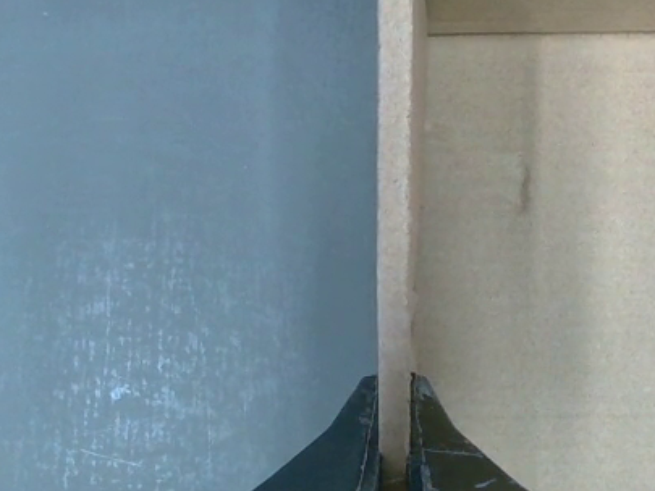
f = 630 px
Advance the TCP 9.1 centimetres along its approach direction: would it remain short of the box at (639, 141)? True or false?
false
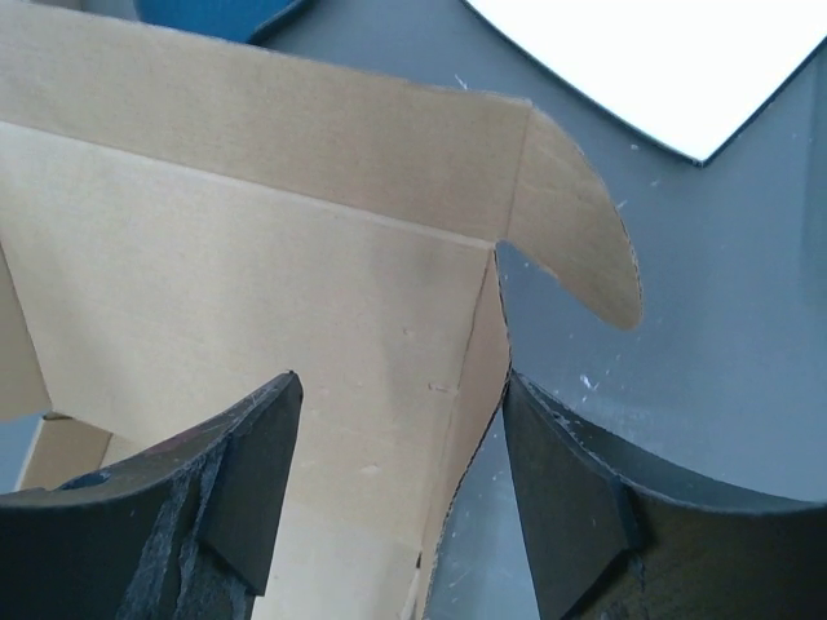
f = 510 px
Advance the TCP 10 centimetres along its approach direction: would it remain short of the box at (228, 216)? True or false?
false
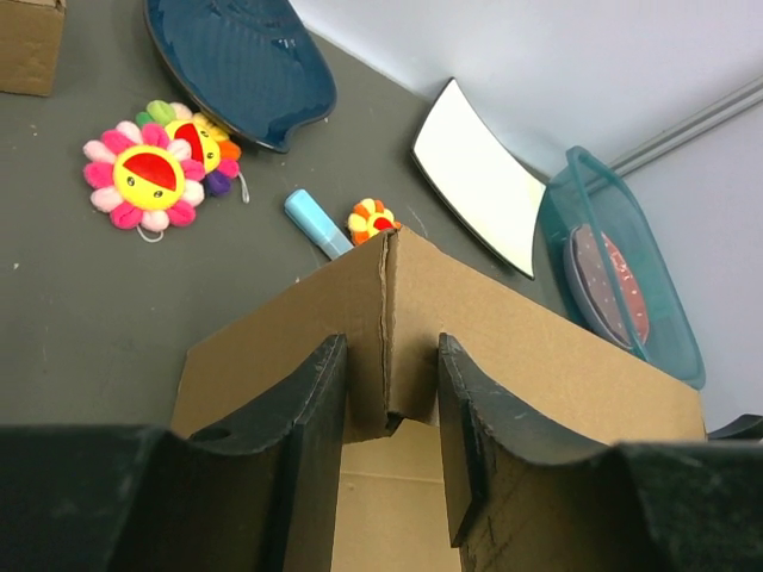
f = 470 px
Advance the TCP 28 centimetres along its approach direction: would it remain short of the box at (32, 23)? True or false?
false
